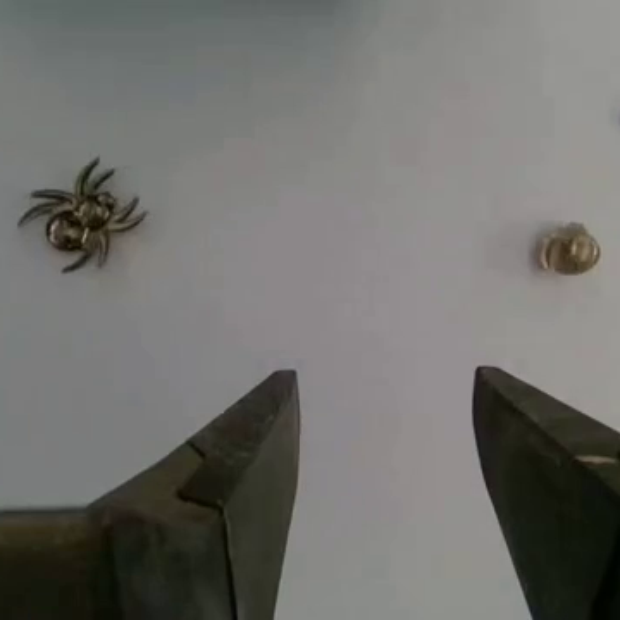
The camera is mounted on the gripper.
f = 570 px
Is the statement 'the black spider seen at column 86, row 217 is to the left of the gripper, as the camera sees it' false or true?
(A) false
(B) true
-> (B)
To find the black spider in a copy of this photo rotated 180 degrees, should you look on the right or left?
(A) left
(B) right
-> (B)
